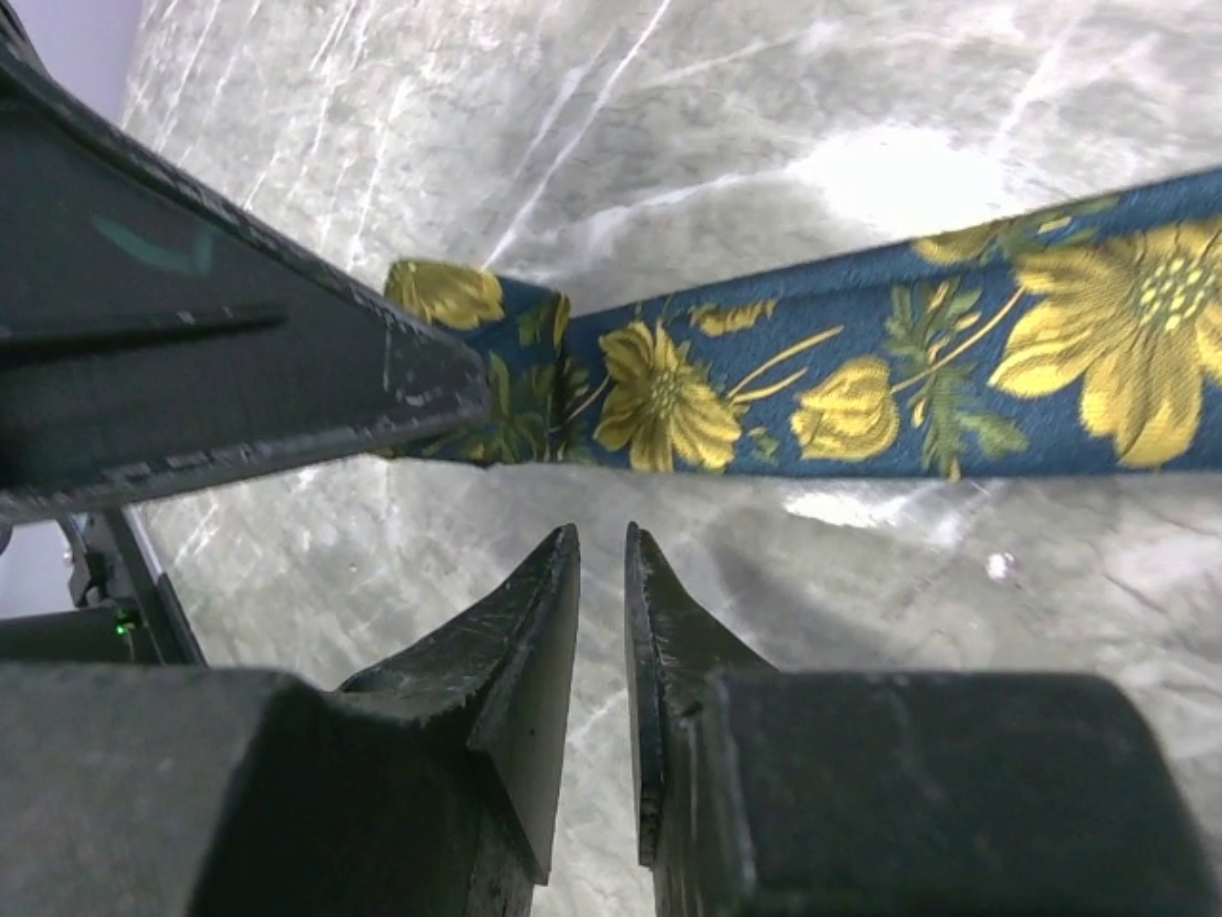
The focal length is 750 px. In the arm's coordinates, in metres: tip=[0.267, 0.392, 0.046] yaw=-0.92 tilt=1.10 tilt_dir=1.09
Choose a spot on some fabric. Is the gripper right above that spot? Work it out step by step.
Fabric: at (1045, 342)
Going straight down, the gripper lands at: (690, 542)
Error right in the image ~ 0.076 m
Error up in the image ~ 0.035 m
Image right, in the arm's axes = (cos(yaw), sin(yaw)) = (cos(-0.92), sin(-0.92)) = (0.606, -0.796)
Image up, in the arm's axes = (-sin(yaw), cos(yaw)) = (0.796, 0.606)
Move = error right * image right + error up * image up = 0.076 * (0.606, -0.796) + 0.035 * (0.796, 0.606) = (0.074, -0.039) m
Target = tip + move = (0.267, 0.392) + (0.074, -0.039) = (0.341, 0.353) m
Length of the move = sqrt(0.074**2 + (-0.039)**2) = 0.084 m
Lined up (within 0.02 m)? 0.084 >= 0.02, so no
